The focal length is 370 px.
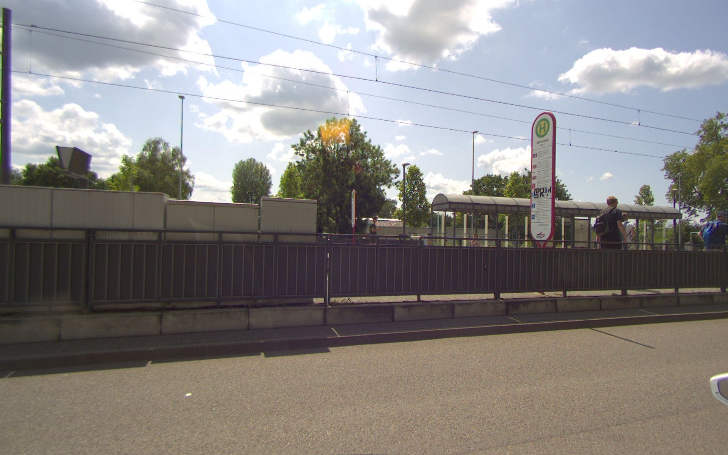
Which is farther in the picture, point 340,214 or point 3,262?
point 340,214

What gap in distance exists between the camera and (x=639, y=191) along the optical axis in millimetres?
47839

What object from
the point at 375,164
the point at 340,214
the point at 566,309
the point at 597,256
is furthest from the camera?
the point at 375,164

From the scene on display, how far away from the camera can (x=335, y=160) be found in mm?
48698

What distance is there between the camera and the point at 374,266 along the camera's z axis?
5.42 m

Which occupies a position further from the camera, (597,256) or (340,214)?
(340,214)

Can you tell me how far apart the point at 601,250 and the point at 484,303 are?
2.77 m

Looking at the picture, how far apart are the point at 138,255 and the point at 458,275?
4462 mm

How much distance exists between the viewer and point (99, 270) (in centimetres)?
435

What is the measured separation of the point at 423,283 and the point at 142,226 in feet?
12.7

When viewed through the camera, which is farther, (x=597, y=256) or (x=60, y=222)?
(x=597, y=256)

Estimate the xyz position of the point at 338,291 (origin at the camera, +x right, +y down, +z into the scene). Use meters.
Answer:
(-0.40, 0.83, 5.29)

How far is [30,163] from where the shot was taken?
51.4 metres

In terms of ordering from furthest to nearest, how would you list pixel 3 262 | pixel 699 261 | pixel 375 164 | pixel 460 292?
pixel 375 164, pixel 699 261, pixel 460 292, pixel 3 262

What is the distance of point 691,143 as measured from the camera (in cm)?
4664

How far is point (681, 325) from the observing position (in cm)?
610

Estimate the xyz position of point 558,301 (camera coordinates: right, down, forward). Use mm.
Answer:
(3263, 1167, 6363)

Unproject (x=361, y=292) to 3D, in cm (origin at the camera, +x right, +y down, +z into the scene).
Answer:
(-8, 86, 538)

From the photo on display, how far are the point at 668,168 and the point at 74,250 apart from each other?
66524 mm

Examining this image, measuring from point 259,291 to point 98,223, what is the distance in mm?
2017

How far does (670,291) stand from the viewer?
24.3 ft

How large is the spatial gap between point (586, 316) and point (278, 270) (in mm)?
4998

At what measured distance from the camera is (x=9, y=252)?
4100 millimetres
